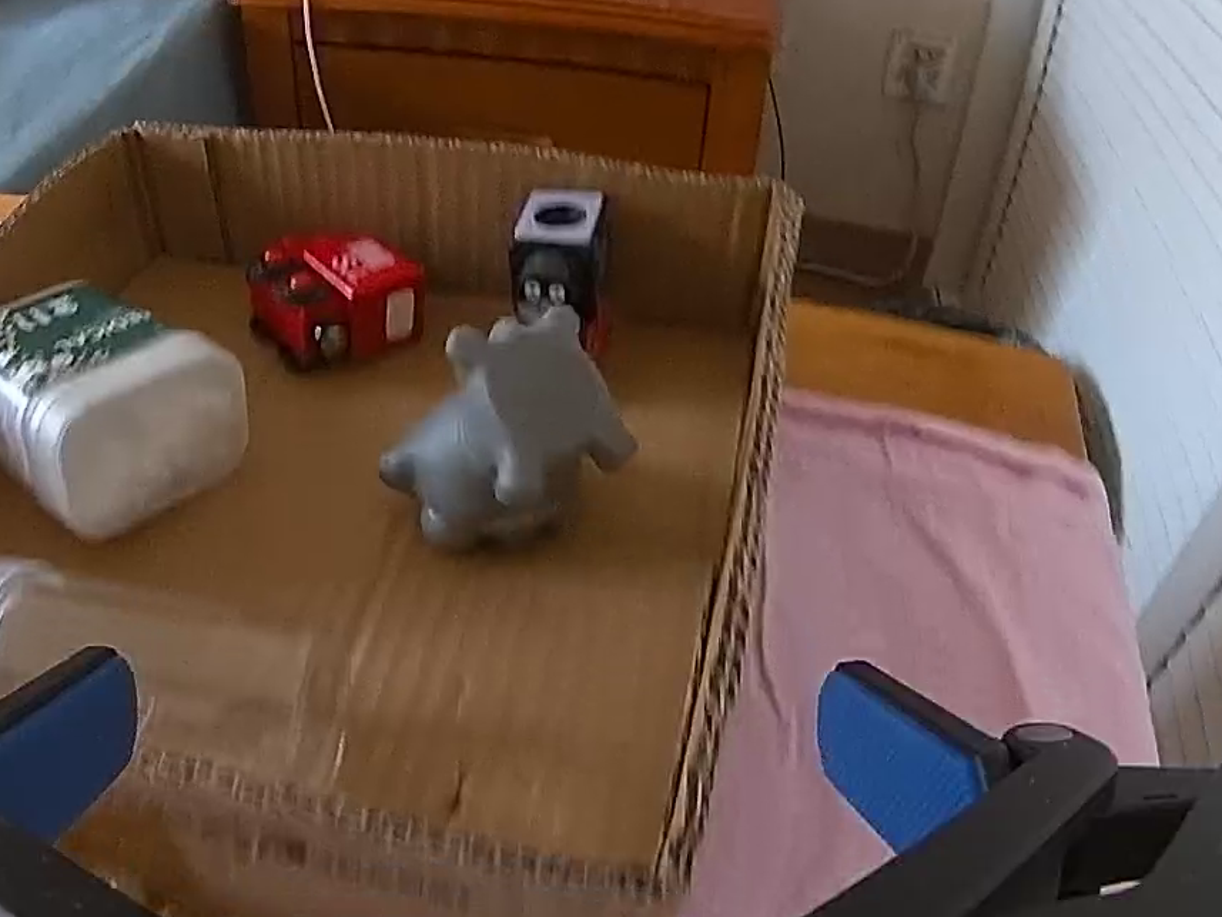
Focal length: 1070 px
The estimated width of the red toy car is 5.9 cm.
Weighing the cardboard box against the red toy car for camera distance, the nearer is the cardboard box.
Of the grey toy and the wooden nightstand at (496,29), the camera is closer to the grey toy.
